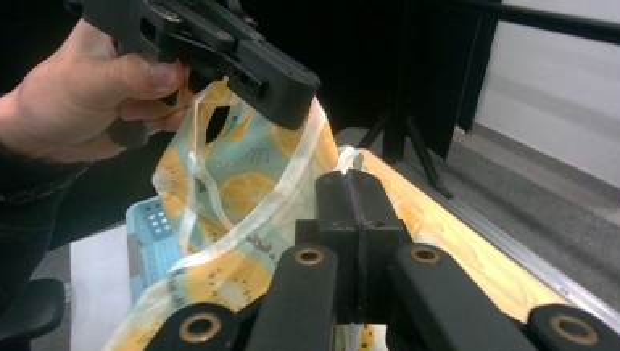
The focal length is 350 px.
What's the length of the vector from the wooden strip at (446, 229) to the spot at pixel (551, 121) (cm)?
132.8 cm
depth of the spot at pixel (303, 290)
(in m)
0.060 m
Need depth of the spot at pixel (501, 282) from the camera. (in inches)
19.6 in
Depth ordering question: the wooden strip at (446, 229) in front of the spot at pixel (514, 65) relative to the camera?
yes
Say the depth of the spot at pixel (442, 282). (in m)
0.062 m
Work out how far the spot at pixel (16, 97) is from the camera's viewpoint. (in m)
0.198 m
